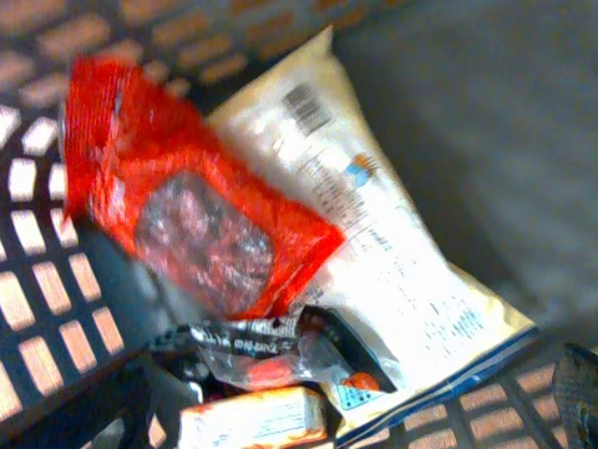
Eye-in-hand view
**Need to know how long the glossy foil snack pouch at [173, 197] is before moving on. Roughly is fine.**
About 0.15 m

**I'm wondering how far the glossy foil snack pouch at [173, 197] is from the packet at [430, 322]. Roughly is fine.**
About 0.15 m

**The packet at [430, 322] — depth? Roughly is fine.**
About 0.21 m

